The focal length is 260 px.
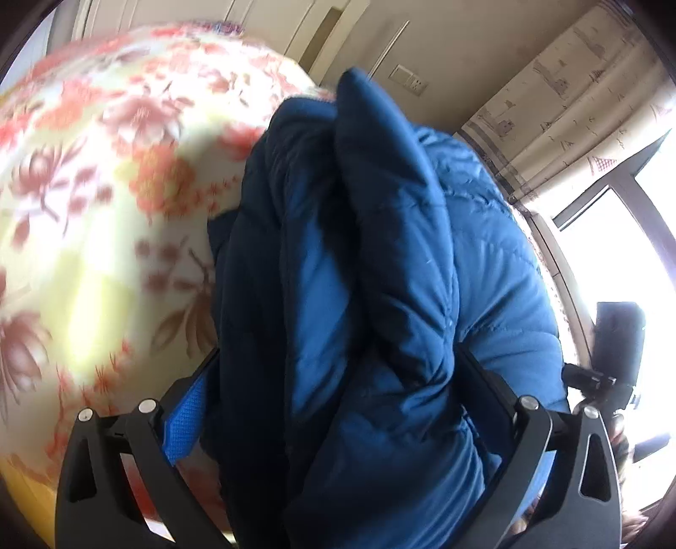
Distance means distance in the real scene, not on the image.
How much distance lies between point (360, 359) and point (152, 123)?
22.1 cm

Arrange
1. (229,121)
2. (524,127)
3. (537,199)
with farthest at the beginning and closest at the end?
(524,127), (537,199), (229,121)

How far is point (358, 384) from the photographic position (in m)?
0.078

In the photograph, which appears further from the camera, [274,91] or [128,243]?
[274,91]

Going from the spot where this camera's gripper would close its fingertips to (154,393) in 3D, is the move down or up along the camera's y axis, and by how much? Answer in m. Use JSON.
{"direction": "down", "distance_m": 0.022}

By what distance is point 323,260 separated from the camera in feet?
0.289

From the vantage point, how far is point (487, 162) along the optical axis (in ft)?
2.800

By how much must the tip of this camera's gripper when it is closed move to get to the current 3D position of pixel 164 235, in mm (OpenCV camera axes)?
(-106, -61, 3)

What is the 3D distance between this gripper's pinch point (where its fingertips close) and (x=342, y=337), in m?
0.049

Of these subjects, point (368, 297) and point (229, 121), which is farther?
point (229, 121)

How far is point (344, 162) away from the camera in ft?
0.318

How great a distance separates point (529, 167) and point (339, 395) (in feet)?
3.219

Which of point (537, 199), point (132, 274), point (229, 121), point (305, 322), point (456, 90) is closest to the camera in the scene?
point (305, 322)

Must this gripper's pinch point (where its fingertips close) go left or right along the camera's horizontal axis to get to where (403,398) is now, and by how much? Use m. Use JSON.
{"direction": "right", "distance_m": 0.021}

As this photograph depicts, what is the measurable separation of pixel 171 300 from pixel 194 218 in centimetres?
6.1

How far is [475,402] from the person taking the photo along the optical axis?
0.077m

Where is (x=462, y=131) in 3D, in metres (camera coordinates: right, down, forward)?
(0.501, -0.598, 0.849)

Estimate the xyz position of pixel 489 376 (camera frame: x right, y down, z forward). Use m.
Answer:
(0.054, 0.035, 0.077)

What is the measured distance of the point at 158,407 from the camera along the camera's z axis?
0.061m

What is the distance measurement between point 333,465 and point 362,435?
0.042 feet

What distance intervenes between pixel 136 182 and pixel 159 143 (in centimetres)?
4.3

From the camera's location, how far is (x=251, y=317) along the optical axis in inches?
3.89

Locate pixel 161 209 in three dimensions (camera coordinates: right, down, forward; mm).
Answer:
(-113, -45, 136)

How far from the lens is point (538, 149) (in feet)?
2.076

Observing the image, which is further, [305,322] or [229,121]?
[229,121]

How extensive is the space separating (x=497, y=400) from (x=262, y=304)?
0.093 metres

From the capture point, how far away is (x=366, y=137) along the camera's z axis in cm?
9.0
